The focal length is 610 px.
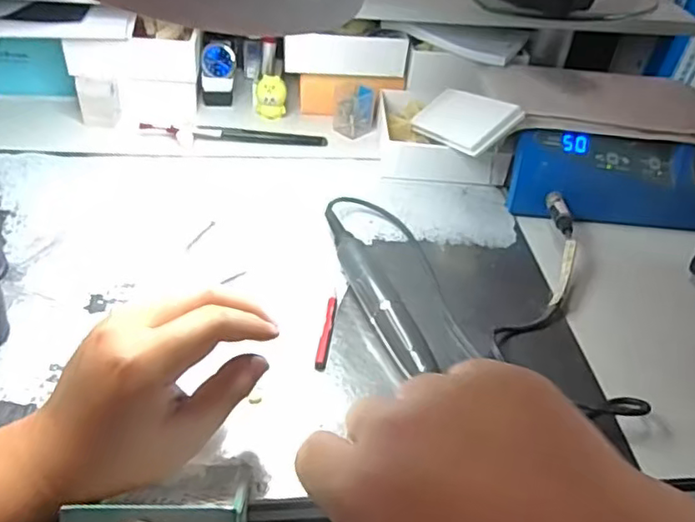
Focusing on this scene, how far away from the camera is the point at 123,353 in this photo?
28.7 centimetres

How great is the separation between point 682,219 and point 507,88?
0.207 meters

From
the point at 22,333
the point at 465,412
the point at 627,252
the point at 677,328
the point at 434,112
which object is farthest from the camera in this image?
the point at 434,112

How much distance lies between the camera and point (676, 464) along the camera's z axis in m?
0.388

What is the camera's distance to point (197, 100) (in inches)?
27.13

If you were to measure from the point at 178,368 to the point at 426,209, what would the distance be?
338 mm

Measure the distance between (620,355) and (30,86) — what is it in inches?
26.31

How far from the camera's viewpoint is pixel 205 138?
2.079 ft

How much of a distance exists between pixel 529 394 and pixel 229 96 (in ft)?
1.957

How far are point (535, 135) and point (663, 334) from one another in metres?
0.211

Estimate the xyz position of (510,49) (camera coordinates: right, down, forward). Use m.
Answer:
(0.179, -0.233, 0.668)

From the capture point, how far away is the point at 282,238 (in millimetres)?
528

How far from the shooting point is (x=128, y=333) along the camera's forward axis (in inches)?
11.69

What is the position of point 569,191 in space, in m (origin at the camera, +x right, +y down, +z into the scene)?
(0.209, -0.066, 0.569)

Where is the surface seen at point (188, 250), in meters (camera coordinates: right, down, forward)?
(-0.133, -0.009, 0.509)

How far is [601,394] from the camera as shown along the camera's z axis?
0.424 meters

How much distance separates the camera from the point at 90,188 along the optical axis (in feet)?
1.850

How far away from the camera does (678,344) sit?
0.482 metres

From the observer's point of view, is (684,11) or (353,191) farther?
(684,11)

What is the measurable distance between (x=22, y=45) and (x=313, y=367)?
516 mm

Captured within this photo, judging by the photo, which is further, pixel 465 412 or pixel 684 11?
pixel 684 11

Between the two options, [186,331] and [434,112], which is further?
[434,112]

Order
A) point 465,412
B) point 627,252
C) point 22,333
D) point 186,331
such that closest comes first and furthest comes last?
point 465,412 → point 186,331 → point 22,333 → point 627,252
